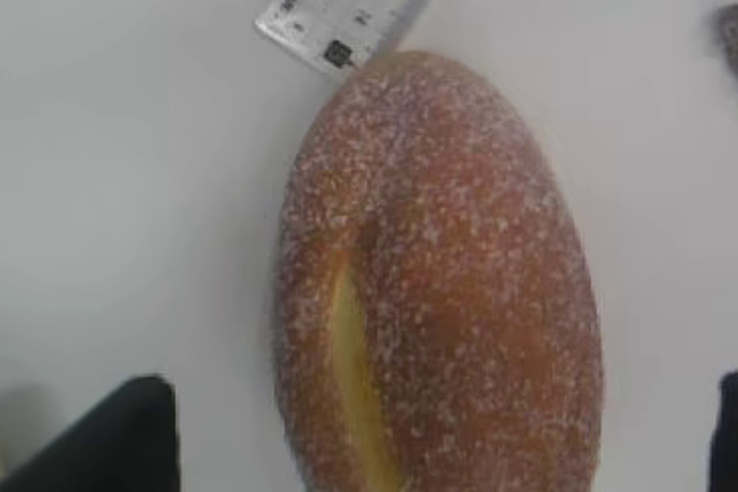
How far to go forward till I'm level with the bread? ~1.8 inches
